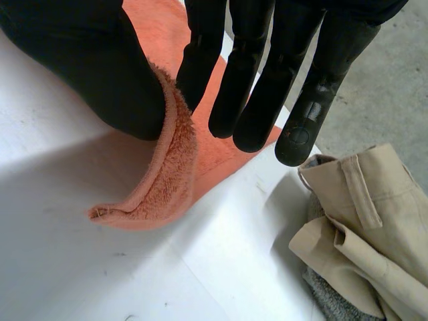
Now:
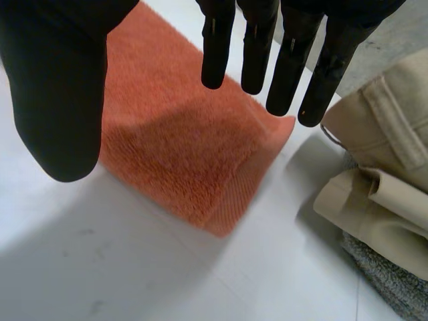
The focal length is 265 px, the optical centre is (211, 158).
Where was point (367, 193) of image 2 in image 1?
[333, 241]
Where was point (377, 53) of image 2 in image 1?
[344, 106]
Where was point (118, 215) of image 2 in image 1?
[142, 240]
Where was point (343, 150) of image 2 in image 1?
[309, 192]
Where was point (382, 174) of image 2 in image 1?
[347, 230]
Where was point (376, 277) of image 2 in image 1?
[327, 305]
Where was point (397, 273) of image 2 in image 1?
[344, 305]
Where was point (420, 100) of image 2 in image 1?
[380, 181]
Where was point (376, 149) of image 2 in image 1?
[344, 209]
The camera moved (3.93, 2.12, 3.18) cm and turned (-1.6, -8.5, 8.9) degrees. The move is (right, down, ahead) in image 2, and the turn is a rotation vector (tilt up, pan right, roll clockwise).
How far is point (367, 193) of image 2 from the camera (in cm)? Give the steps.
Match in image 1: (333, 241)
Lens distortion: small
Corrected for the turn = (333, 241) rotated by (1.6, 8.5, -8.9) degrees = (395, 215)
Disparity in x = 395 - 367 = 28 px
Pixels from centre = 395 - 211 = 184 px
Depth = (focal length · move right - pixels from centre · move ahead) / disparity = (265 · 3.93 - 184 · 3.18) / 28 = (1041.45 - 585.12) / 28 = 456.33 / 28 = 16.3 cm
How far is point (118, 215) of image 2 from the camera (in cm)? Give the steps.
Match in image 1: (142, 240)
Lens distortion: small
Corrected for the turn = (142, 240) rotated by (1.6, 8.5, -8.9) degrees = (195, 237)
Disparity in x = 195 - 118 = 77 px
Pixels from centre = 195 - 211 = -16 px
Depth = (focal length · move right - pixels from centre · move ahead) / disparity = (265 · 3.93 - (-16) · 3.18) / 77 = (1041.45 - (-50.88)) / 77 = 1092.33 / 77 = 14.2 cm
